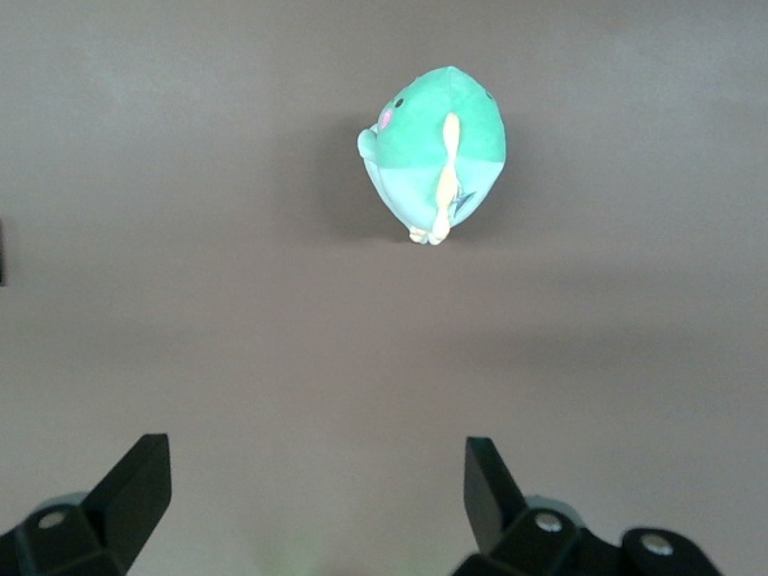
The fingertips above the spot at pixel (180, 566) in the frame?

Yes.

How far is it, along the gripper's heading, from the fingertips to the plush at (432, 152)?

Approximately 8.7 inches.

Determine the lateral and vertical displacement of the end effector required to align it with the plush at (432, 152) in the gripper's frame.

2.7 inches to the right, then 4.7 inches up.

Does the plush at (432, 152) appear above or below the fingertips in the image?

Above.

